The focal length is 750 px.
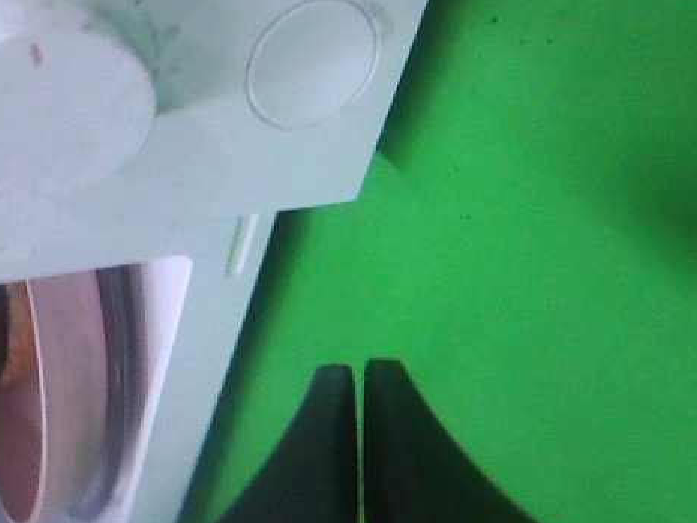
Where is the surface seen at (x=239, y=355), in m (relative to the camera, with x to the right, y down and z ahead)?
(-0.048, 0.041, 0.330)

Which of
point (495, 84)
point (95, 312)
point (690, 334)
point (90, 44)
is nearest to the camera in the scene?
point (90, 44)

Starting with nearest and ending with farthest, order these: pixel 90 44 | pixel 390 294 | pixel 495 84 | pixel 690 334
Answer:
pixel 90 44 → pixel 690 334 → pixel 495 84 → pixel 390 294

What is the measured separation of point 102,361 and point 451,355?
15.3 cm

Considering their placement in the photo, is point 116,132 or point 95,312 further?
point 95,312

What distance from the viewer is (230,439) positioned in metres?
0.35

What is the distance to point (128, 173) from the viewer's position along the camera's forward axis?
16.4cm

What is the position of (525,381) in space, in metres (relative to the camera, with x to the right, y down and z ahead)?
(0.044, 0.030, 0.189)

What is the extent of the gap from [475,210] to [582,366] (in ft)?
0.16

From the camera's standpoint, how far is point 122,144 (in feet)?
0.46

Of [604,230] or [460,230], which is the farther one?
[460,230]

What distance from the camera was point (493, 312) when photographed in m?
0.20

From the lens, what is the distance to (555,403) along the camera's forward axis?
0.595 feet

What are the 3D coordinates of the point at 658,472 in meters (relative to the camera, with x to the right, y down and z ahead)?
(0.064, 0.044, 0.160)

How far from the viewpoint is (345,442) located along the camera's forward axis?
94 mm

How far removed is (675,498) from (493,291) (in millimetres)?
62

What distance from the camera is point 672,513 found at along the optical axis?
15.9 centimetres

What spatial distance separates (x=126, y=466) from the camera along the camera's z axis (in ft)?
1.09

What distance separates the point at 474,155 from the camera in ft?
0.64

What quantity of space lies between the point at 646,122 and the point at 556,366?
0.06 meters

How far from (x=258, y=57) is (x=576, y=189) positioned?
0.08 metres

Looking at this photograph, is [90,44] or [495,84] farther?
[495,84]

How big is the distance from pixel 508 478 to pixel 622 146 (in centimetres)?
9.1
